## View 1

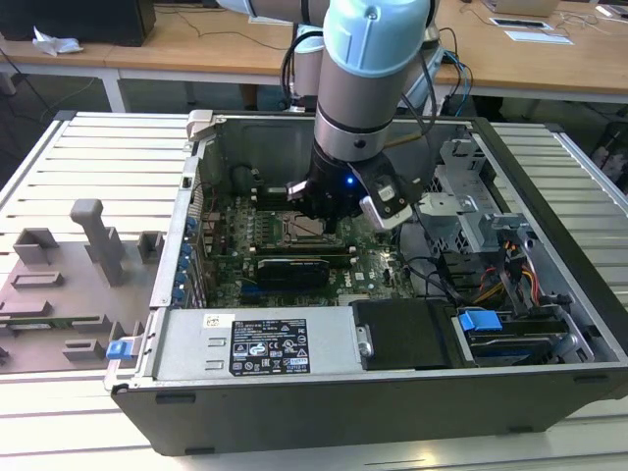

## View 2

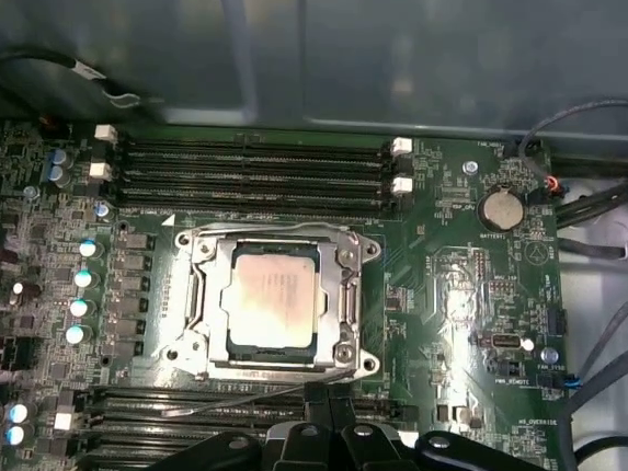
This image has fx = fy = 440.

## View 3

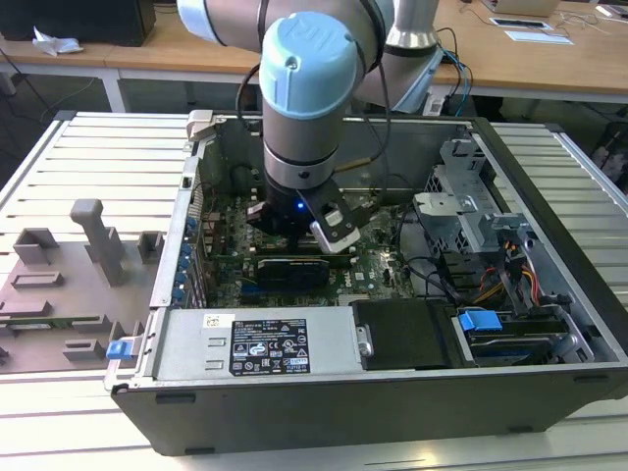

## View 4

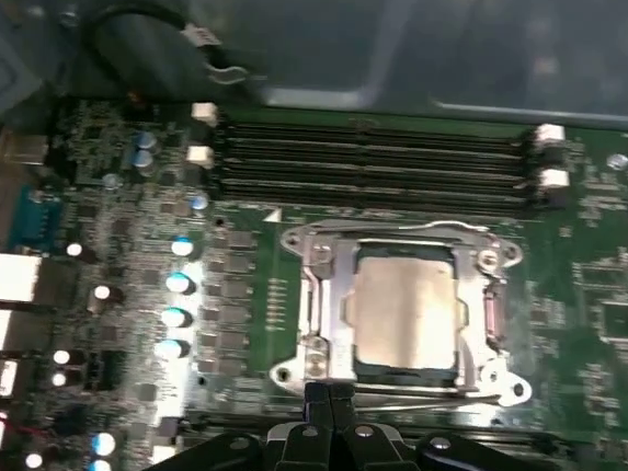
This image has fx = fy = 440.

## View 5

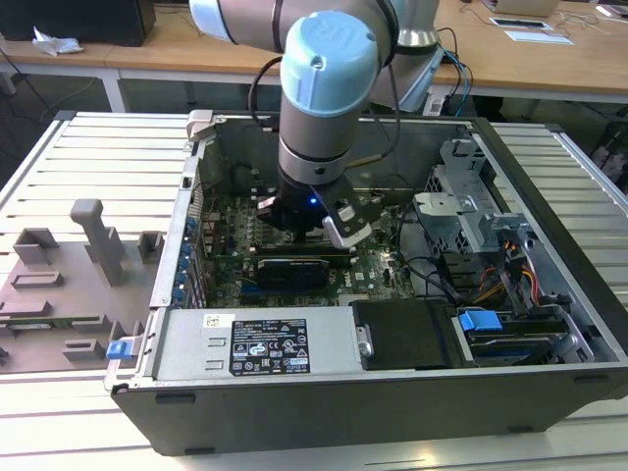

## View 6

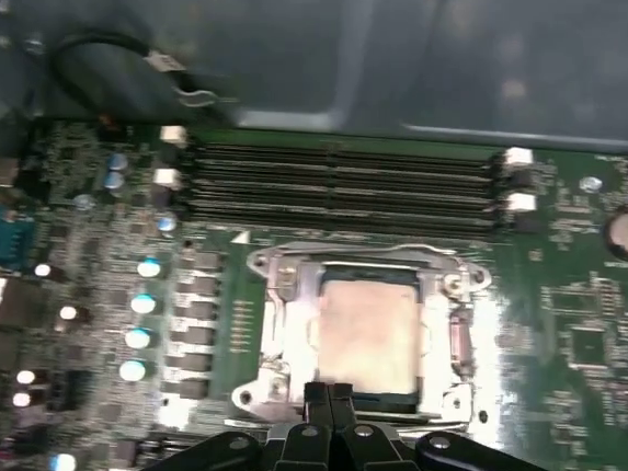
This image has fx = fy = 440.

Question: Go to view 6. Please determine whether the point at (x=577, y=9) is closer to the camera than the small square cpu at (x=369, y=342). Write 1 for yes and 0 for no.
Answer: 1

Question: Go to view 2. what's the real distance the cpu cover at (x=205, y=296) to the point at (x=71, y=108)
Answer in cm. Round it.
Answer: 12

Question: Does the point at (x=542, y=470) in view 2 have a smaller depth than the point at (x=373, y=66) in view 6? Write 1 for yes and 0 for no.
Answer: 1

